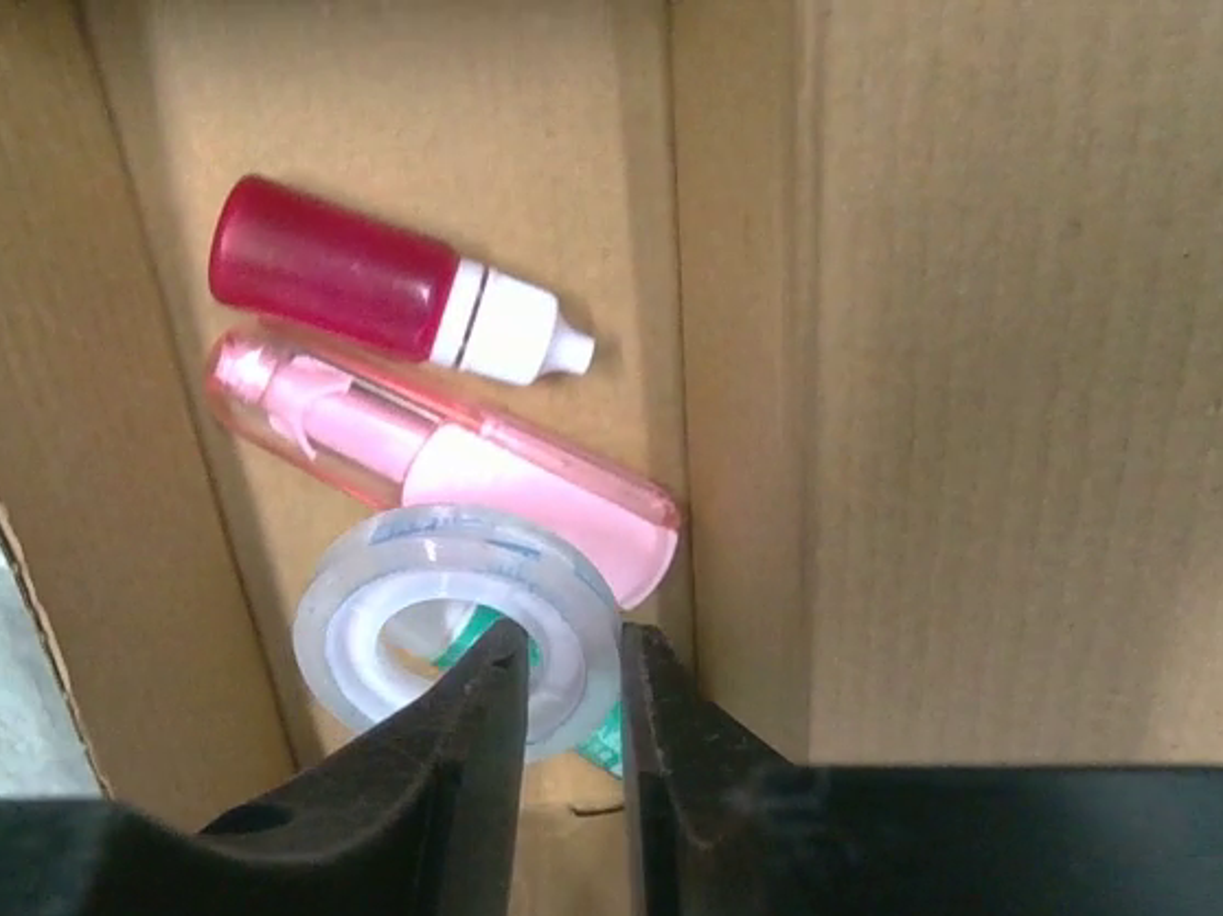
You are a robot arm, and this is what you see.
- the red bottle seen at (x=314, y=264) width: 1.9 centimeters.
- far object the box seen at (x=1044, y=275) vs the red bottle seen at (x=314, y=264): The red bottle.
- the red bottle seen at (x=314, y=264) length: 6.0 centimeters.
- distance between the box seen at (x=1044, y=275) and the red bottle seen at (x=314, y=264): 10.0 centimeters.
